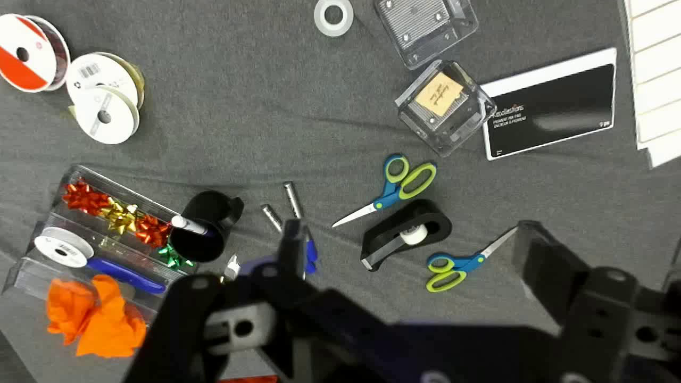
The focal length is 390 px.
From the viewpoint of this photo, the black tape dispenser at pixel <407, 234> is 25.9 in away.
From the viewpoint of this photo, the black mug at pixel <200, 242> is 24.9 in away.
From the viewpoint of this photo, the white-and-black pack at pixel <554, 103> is 23.8 in away.
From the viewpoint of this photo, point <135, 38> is 21.7 in away.
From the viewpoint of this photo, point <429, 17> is 21.4 in away.
